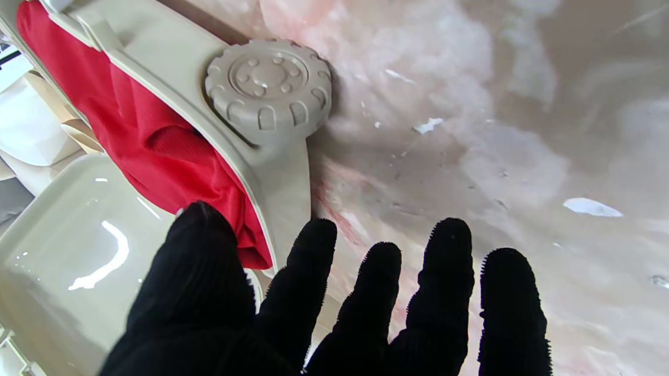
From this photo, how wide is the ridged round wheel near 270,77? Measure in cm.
5.5 cm
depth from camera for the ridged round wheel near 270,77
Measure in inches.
5.7 in
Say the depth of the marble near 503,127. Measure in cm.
12.3 cm
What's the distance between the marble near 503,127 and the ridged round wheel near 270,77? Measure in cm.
9.9 cm
